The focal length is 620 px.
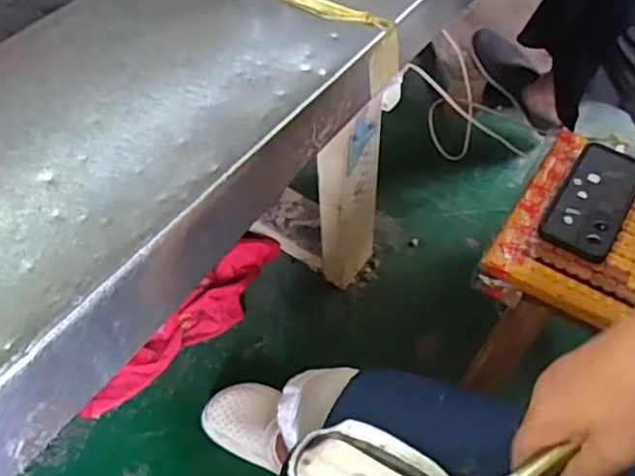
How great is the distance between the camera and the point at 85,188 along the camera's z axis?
1.385ft

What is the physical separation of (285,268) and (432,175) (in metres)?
0.396

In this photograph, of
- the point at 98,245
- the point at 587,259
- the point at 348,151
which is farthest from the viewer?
the point at 348,151

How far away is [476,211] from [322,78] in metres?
0.888

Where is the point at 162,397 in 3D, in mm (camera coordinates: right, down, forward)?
(-254, 265, 1070)

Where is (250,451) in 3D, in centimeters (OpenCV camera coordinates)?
(-10.0, 32.8, 97.4)

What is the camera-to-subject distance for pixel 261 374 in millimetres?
1108

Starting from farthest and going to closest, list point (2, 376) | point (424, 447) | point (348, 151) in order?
point (348, 151) → point (424, 447) → point (2, 376)

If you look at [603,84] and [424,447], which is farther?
[603,84]

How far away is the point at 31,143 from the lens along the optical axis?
0.440 meters

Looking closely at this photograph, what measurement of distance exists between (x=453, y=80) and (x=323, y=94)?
0.999 m

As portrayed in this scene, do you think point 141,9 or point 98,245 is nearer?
point 98,245

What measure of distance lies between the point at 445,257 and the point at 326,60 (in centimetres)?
79.0

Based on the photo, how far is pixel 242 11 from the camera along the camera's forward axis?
531mm

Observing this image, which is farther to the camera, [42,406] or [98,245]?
[98,245]

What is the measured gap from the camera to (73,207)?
0.414 metres

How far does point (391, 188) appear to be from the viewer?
4.290 ft

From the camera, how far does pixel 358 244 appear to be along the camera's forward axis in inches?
41.95

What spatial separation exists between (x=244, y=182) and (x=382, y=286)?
0.781 m

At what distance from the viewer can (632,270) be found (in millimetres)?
643

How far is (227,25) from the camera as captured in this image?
0.514 metres

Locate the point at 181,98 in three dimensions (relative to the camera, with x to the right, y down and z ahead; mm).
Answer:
(-96, -100, 463)

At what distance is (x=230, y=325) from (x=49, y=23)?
0.704 m
